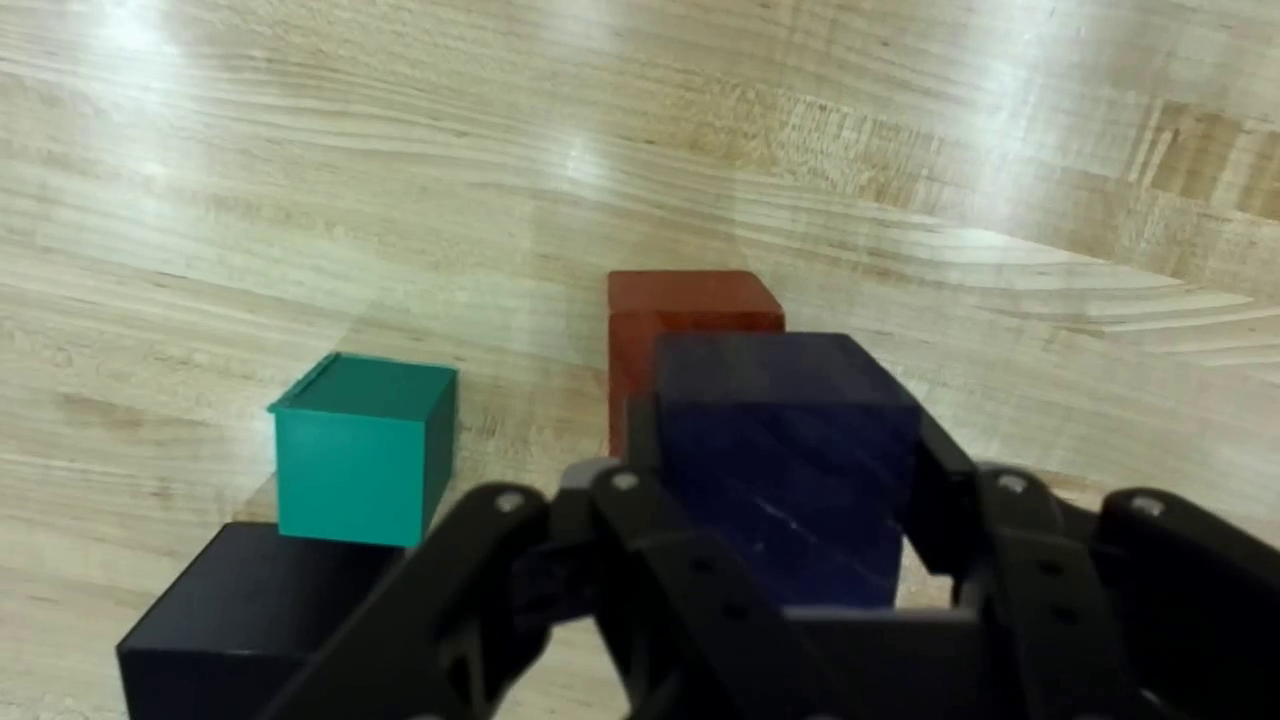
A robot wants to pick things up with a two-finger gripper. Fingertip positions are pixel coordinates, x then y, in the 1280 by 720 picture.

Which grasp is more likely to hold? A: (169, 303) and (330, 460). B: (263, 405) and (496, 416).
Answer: B

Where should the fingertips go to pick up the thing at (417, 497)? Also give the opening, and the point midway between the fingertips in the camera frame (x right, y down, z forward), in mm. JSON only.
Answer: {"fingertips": [[318, 329], [439, 522]], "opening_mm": 79, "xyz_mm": [-88, 24, 248]}

